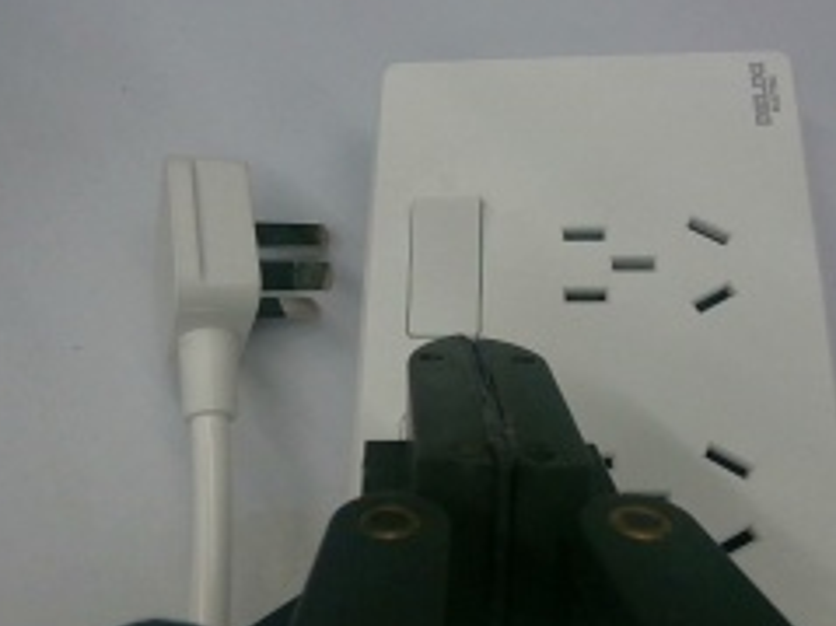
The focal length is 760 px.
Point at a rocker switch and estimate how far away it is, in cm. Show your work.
Location: (445, 264)
Opposite edges: (411, 267), (480, 267)
Size in the image = 480 - 411 = 69 px
Real size: about 1.3 cm
Depth = focal length * real size / size in the image = 760 * 1.3 / 69 = 14.3 cm
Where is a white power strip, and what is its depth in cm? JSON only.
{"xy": [641, 288], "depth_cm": 13.9}
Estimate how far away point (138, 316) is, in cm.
17.7
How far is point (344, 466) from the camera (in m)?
0.159
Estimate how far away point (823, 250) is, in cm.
16.2
